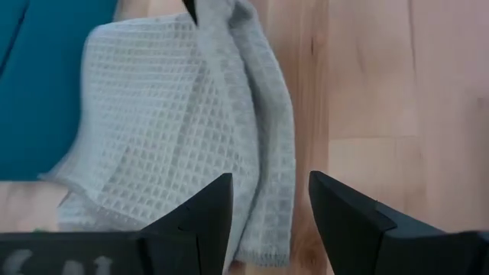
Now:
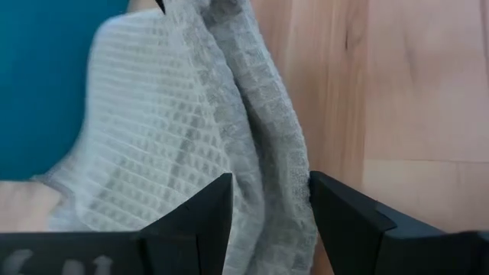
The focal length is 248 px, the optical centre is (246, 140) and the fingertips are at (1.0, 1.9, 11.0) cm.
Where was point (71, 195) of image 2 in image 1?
[78, 186]
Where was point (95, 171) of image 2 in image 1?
[102, 161]
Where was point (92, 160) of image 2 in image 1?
[96, 153]
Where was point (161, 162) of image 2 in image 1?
[163, 147]
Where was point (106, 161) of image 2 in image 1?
[110, 151]
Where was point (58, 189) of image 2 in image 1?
[64, 184]
